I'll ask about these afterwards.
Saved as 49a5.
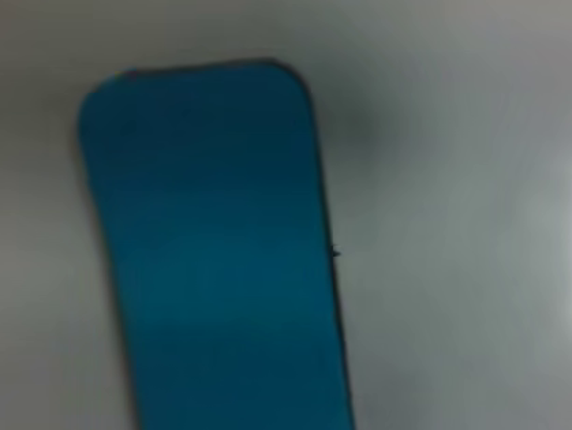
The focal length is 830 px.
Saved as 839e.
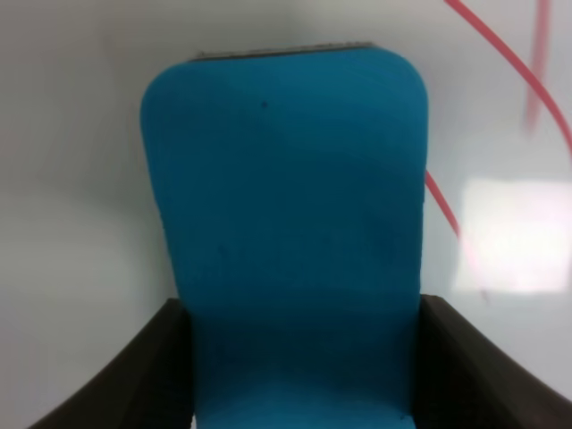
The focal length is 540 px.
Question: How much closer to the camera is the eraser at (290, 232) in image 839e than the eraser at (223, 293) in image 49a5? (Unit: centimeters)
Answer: 8.3 centimetres

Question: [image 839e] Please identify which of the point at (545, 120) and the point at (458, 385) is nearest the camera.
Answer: The point at (458, 385)

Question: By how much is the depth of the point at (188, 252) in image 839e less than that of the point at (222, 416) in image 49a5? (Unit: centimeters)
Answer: 8.6 centimetres

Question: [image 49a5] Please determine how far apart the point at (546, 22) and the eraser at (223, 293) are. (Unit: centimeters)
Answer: About 10.0 centimetres

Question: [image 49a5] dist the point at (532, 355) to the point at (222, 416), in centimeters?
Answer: About 8.1 centimetres

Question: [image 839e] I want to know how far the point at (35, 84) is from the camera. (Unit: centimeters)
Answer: About 16.3 centimetres

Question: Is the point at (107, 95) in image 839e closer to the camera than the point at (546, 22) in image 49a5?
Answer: Yep

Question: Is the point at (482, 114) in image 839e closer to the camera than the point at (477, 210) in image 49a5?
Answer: Yep

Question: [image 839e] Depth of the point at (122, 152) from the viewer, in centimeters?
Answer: About 16.7 centimetres

